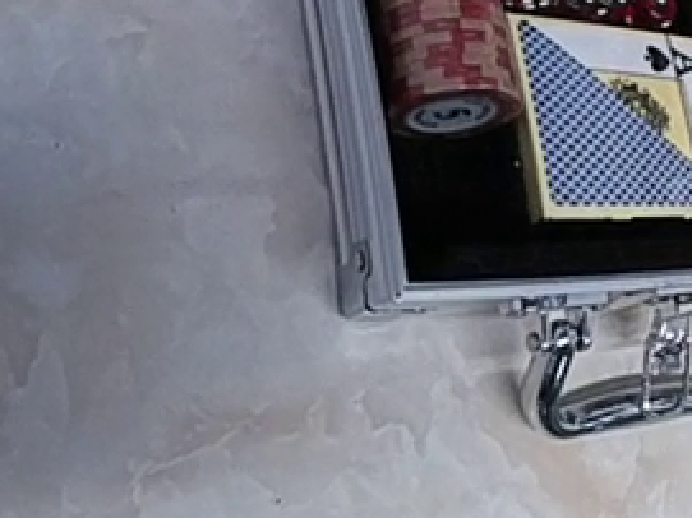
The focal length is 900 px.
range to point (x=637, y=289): 25 cm
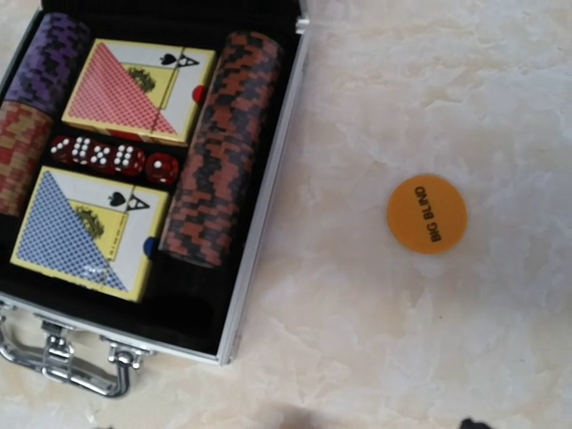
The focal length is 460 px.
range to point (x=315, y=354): 25 cm
